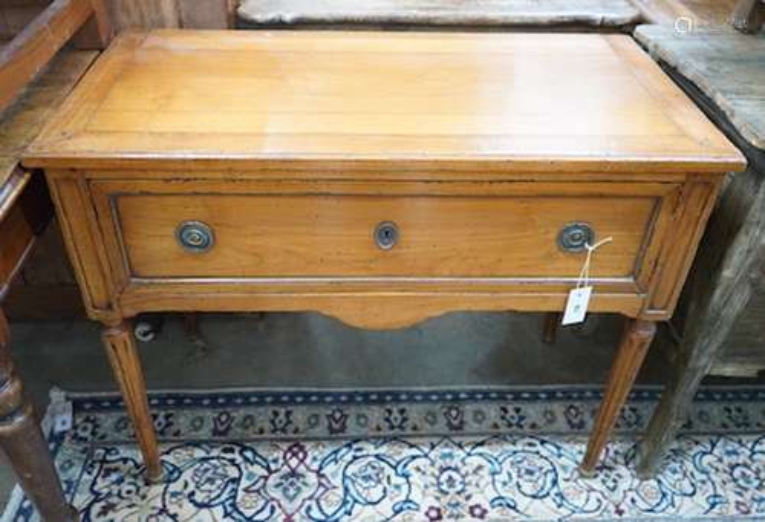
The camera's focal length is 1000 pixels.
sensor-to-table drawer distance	4.6 feet
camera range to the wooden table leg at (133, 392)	5.3 feet
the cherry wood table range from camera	4.4 feet
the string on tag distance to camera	4.8 feet
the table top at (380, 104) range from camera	4.7 feet
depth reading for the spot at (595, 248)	4.7 feet
